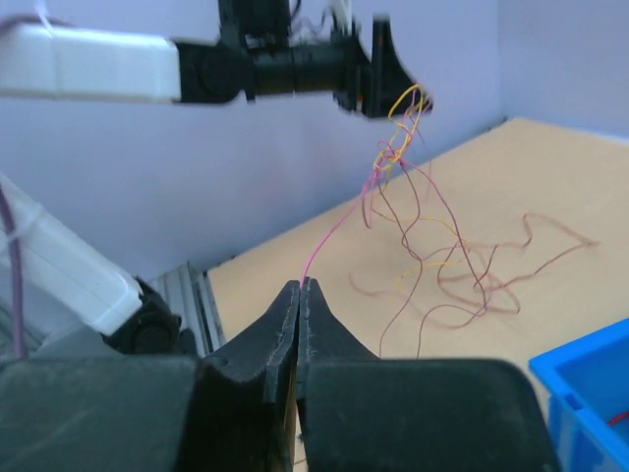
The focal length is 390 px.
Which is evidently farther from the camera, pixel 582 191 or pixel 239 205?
pixel 239 205

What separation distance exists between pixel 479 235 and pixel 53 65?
527 mm

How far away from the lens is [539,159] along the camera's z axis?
657mm

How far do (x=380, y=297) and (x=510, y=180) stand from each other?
0.314m

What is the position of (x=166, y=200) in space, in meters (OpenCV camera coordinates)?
(-0.258, -0.067, 0.666)

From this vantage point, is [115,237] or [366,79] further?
[115,237]

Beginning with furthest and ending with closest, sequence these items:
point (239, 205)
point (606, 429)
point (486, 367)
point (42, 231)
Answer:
point (239, 205) → point (42, 231) → point (606, 429) → point (486, 367)

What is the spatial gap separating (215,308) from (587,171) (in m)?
0.617

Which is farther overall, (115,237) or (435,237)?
(115,237)

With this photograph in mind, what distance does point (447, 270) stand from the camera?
1.700 ft

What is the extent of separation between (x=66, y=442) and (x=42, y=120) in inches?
26.32

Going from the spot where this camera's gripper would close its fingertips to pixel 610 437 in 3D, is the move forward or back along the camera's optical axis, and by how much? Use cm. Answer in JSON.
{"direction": "forward", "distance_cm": 6.7}

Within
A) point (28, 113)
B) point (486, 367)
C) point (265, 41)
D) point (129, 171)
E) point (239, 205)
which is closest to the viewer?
point (486, 367)

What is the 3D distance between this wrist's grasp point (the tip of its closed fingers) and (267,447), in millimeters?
88

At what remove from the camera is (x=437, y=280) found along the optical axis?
511 millimetres

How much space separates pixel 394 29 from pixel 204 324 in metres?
0.604

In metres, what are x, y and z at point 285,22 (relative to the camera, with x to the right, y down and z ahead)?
(-0.031, -0.220, 0.391)

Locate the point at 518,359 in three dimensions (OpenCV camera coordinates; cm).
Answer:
(20.4, 12.1, 38.8)

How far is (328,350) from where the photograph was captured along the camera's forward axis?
81 millimetres

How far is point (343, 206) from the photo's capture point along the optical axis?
29.28 inches

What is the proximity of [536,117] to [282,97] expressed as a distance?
1.626 ft

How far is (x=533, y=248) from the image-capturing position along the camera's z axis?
1.643 feet

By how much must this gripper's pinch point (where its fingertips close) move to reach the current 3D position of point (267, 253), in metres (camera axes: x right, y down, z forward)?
(-0.082, 0.006, 0.550)

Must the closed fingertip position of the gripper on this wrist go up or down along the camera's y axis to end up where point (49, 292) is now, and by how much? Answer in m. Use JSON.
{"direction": "down", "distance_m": 0.032}

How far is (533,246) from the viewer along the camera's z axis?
0.504 metres

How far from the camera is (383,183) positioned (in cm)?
76.8

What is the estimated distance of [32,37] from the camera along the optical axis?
0.299m
